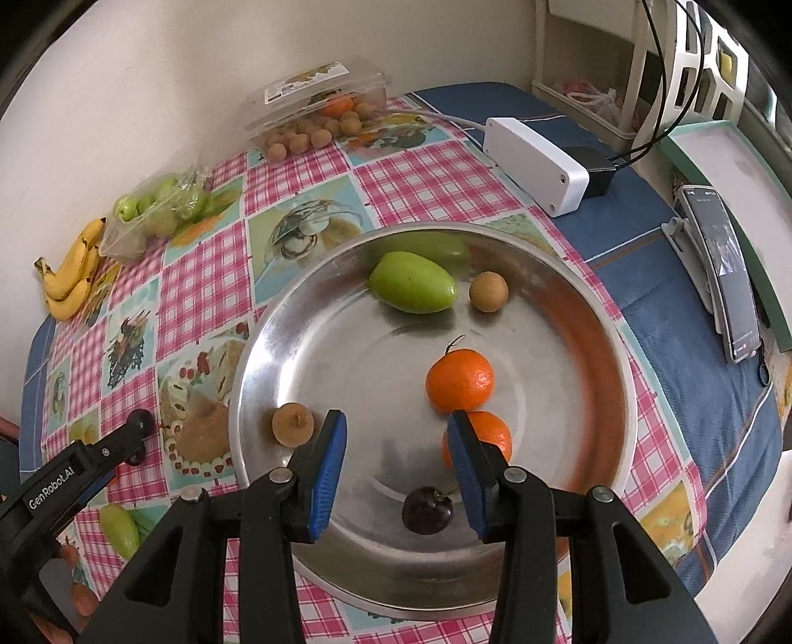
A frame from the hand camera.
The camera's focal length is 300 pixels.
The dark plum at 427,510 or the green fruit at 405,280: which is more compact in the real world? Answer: the dark plum
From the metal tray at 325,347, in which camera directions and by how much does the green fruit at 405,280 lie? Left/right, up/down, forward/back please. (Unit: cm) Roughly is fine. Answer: 5 centimetres to the right, 4 centimetres up, 2 centimetres back
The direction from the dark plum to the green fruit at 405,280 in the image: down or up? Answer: up
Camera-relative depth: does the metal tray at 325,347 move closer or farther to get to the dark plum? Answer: closer
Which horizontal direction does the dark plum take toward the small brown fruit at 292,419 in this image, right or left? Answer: left
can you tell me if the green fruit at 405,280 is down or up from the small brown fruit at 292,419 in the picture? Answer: up
